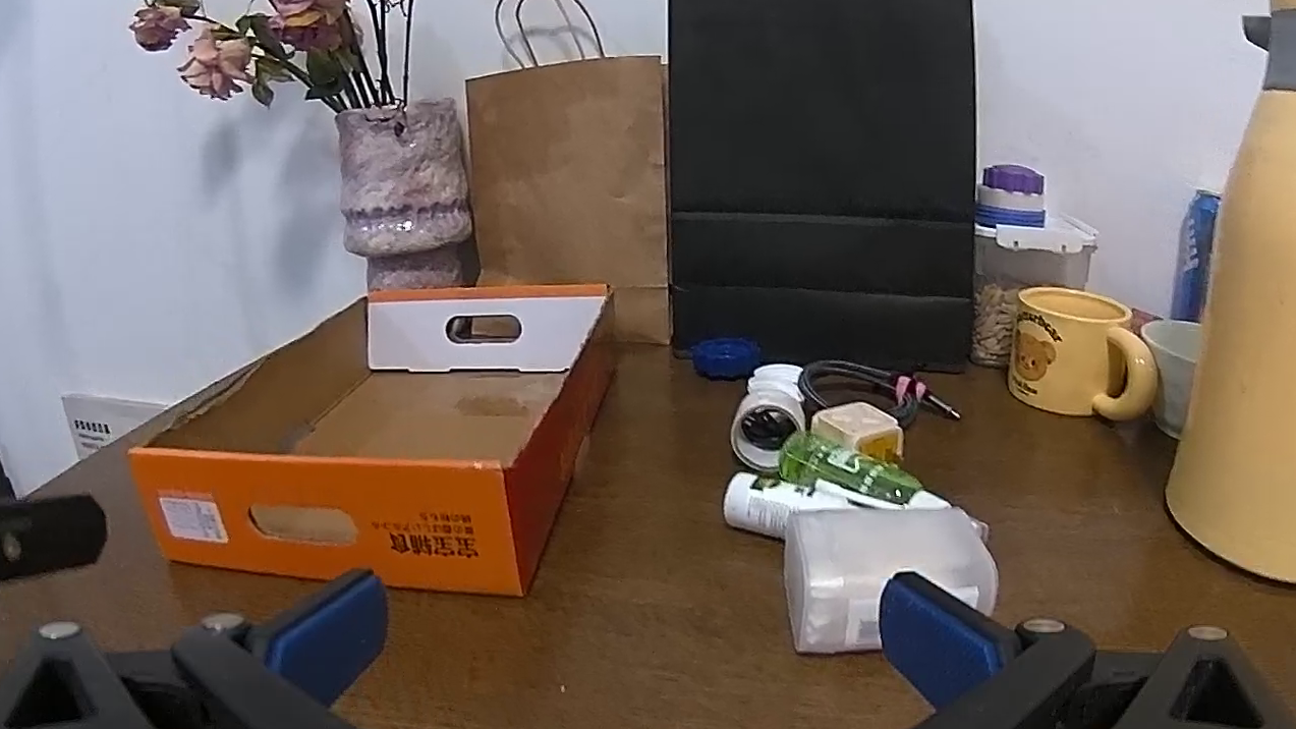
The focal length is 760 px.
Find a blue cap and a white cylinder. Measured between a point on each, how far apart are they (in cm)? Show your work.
Blue cap: pixel (720, 358), depth ≈ 61.2 cm
White cylinder: pixel (766, 421), depth ≈ 47.5 cm
Gap across the image ≈ 4.8 cm
Depth gap = 61.2 - 47.5 = 13.7 cm
Total distance = sqrt(gap across the image^2 + depth gap^2) = sqrt(4.8^2 + 13.7^2) = 14.5 cm
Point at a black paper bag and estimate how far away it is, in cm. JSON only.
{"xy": [824, 161], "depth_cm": 59.1}
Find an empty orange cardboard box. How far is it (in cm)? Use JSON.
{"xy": [350, 527], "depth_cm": 35.2}
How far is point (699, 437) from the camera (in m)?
0.518
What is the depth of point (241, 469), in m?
0.341
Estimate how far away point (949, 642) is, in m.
0.102
